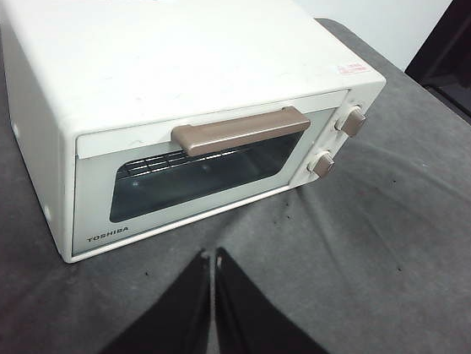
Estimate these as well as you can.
Give me the depth of the oven. Tell me briefly.
That's 30.2 cm.

hand lined up w/ the oven to within 0.8 cm? Return a boolean.
false

